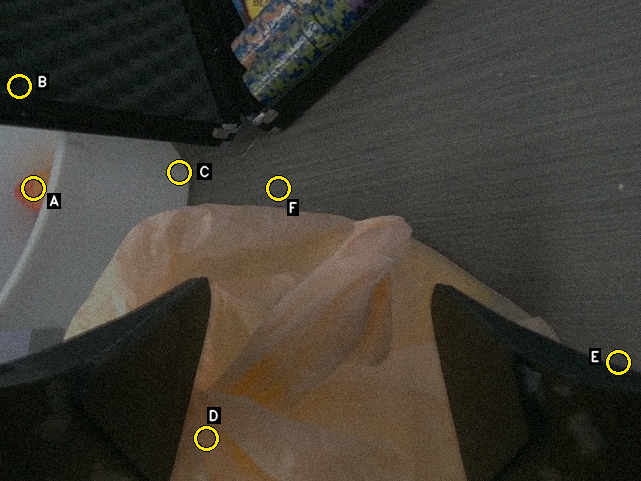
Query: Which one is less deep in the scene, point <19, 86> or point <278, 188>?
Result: Should be point <19, 86>.
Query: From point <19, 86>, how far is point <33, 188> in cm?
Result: My estimate is 34.8 centimeters.
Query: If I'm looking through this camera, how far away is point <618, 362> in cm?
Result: Its depth is about 22.8 centimeters.
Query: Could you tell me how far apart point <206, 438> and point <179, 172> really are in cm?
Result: It comes to 37.1 centimeters.
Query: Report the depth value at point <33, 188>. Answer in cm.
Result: 59.0 centimeters.
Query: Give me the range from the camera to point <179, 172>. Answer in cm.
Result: The depth is 45.9 centimeters.
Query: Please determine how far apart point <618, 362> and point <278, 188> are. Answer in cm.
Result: About 28.1 centimeters apart.
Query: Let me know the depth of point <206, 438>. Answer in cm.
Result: 13.0 centimeters or so.
